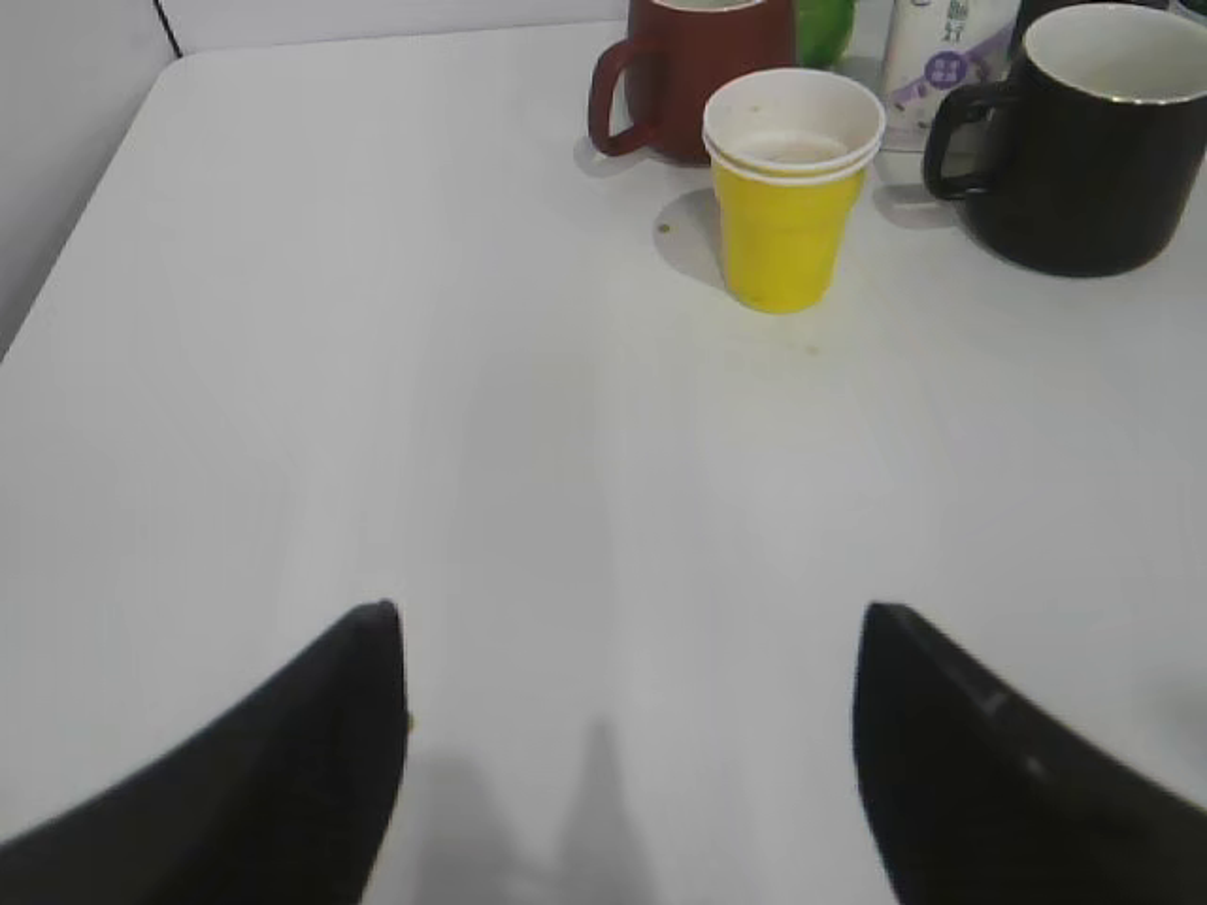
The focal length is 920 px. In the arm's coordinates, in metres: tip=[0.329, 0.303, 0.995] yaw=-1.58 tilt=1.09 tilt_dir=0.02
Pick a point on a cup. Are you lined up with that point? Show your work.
Cup: at (1079, 187)
Going straight down, the gripper lands: below the picture
Gap right in the picture ≈ 0.184 m
Gap up in the picture ≈ 0.272 m
Picture right, in the arm's axes = (cos(yaw), sin(yaw)) = (cos(-1.58), sin(-1.58)) = (-0.009, -1.000)
Picture up, in the arm's axes = (-sin(yaw), cos(yaw)) = (1.000, -0.009)
Move = gap right × picture right + gap up × picture up = 0.184 × (-0.009, -1.000) + 0.272 × (1.000, -0.009) = (0.270, -0.186) m
Goal = tip + move = (0.329, 0.303) + (0.270, -0.186) = (0.599, 0.117) m
Length of the move = √(0.270² + (-0.186)²) = 0.328 m
Lined up (within 0.02 m)? 0.328 ≥ 0.02, so no
